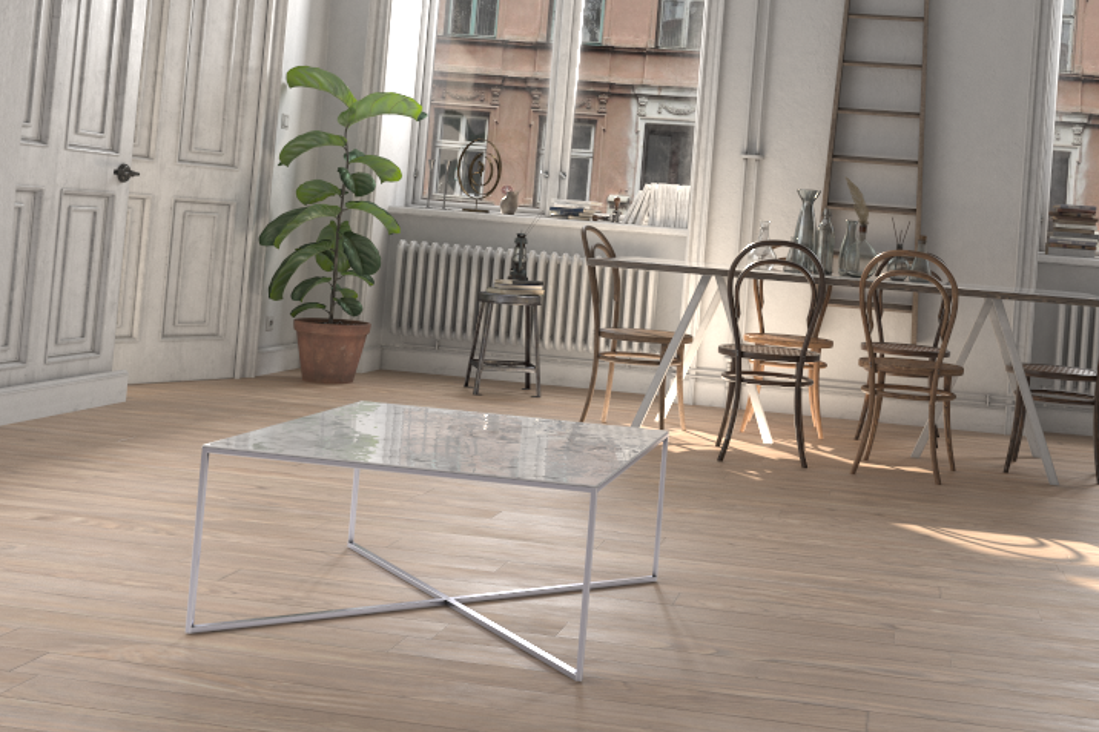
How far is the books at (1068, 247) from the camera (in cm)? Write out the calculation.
Endpoints: (1046, 247), (1097, 249)
True size: about 28.1 cm
Size in the image = sqrt((1097 - 1046)^2 + (249 - 247)^2) = 51 px
Focal length: about 1360 px
Distance = focal length * true size / size in the image = 1360 * 28.1 / 51 = 749.3 cm
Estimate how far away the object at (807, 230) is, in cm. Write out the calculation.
Endpoints: (805, 187), (801, 263)
True size: about 35.4 cm
Size in the image = sqrt((805 - 801)^2 + (263 - 187)^2) = 76 px
Distance = focal length * true size / size in the image = 1360 * 35.4 / 76 = 633.5 cm
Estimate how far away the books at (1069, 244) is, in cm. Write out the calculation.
Endpoints: (1048, 243), (1097, 245)
True size: about 27.3 cm
Size in the image = sqrt((1097 - 1048)^2 + (245 - 243)^2) = 49 px
Distance = focal length * true size / size in the image = 1360 * 27.3 / 49 = 757.7 cm
